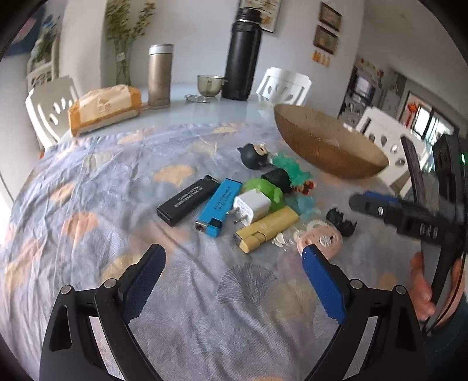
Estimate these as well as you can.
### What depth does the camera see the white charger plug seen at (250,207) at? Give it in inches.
About 6.8 in.

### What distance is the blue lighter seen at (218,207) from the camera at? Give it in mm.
Close to 185 mm.

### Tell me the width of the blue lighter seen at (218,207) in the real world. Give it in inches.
Around 1.0 in across.

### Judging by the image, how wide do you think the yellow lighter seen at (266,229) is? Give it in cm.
Probably around 2.3 cm.

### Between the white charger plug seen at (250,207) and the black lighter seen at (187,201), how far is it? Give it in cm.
I'd say 6.6 cm.

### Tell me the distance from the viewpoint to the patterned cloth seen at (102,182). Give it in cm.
That's 19.6 cm.

